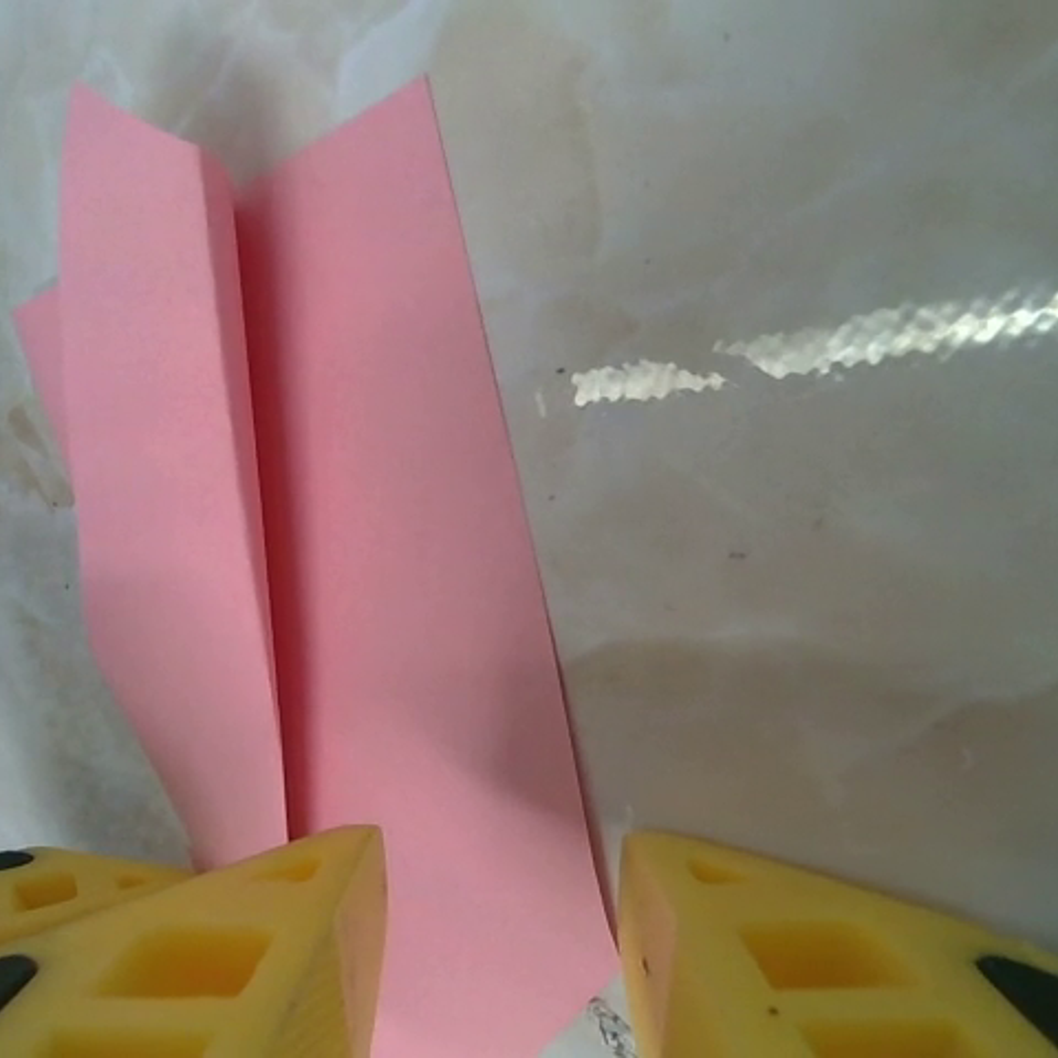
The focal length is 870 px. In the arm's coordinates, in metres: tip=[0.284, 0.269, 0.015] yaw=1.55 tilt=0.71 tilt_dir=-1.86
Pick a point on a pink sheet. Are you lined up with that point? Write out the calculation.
Pink sheet: pixel (426, 732)
Where the gripper would land if lowered vertically: (545, 837)
Gap right in the picture: about -0.018 m
Gap up in the picture: about 0.007 m
Picture right, in the arm's axes = (cos(yaw), sin(yaw)) = (cos(1.55), sin(1.55)) = (0.021, 1.000)
Picture up, in the arm's axes = (-sin(yaw), cos(yaw)) = (-1.000, 0.021)
Move = gap right * picture right + gap up * picture up = -0.018 * (0.021, 1.000) + 0.007 * (-1.000, 0.021) = (-0.007, -0.018) m
New position = tip + move = (0.284, 0.269) + (-0.007, -0.018) = (0.277, 0.251) m
Length of the move = sqrt((-0.007)^2 + (-0.018)^2) = 0.019 m
Lined up (within 0.02 m)? 0.019 < 0.02, so yes
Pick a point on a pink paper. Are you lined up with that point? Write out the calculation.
Pink paper: pixel (157, 417)
Where the gripper would land if lowered vertically: (545, 837)
Gap right in the picture: about -0.061 m
Gap up in the picture: about 0.043 m
Picture right, in the arm's axes = (cos(yaw), sin(yaw)) = (cos(1.55), sin(1.55)) = (0.021, 1.000)
Picture up, in the arm's axes = (-sin(yaw), cos(yaw)) = (-1.000, 0.021)
Move = gap right * picture right + gap up * picture up = -0.061 * (0.021, 1.000) + 0.043 * (-1.000, 0.021) = (-0.044, -0.060) m
New position = tip + move = (0.284, 0.269) + (-0.044, -0.060) = (0.240, 0.209) m
Length of the move = sqrt((-0.044)^2 + (-0.060)^2) = 0.074 m
Lined up (within 0.02 m)? 0.074 >= 0.02, so no
